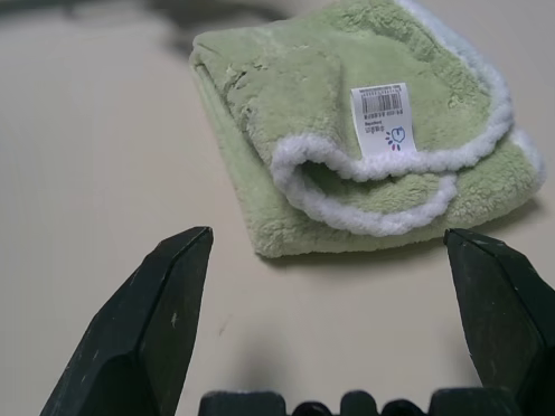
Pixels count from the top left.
Question: Is the spot at pixel 361,359 or the spot at pixel 28,32 the nearer one? Reply in plain English.
Answer: The spot at pixel 361,359 is closer.

Question: Please verify whether the lens is less than 3 in from the spot at pixel 473,128. Return a boolean.
Answer: False

Question: Say whether the spot at pixel 25,350 is located less than 2.4 in from the camera that shot this. Return a boolean.
Answer: False

Question: Tell me the distance from the viewpoint to the spot at pixel 47,103. Reply in plain English.
Answer: Somewhere near 9.6 in.

Question: please estimate depth for the spot at pixel 516,362
Reply in plain English.
Answer: Its depth is about 3.3 in.

Question: The spot at pixel 344,149 is how far from the camera? Reply in plain English.
Answer: Approximately 6.7 in.

Question: how far between the spot at pixel 516,362 and the spot at pixel 28,32
Reply in plain English.
Answer: 13.5 in or so.

